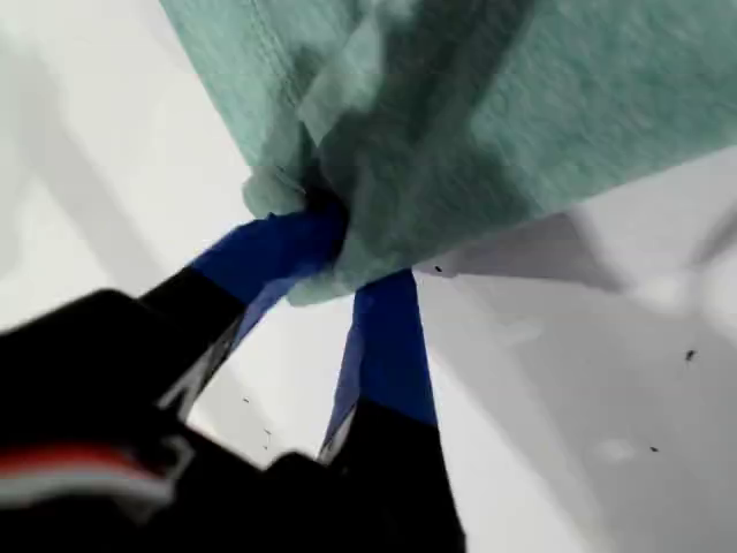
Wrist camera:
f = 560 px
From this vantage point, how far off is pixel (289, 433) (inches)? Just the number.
8.3
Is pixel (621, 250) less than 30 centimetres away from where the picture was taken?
yes
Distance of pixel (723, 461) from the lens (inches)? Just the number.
5.1
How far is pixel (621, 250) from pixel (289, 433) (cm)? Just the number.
13.9
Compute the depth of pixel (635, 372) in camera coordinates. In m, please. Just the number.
0.129
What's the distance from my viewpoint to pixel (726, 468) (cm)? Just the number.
12.9
